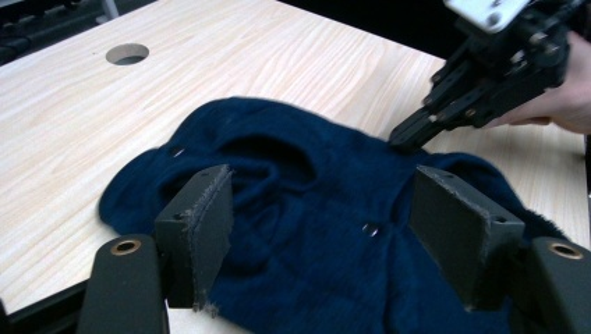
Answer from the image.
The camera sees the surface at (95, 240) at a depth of 22 centimetres.
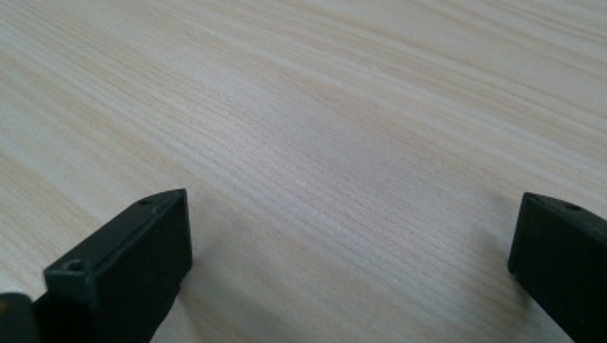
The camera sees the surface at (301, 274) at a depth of 10 centimetres.
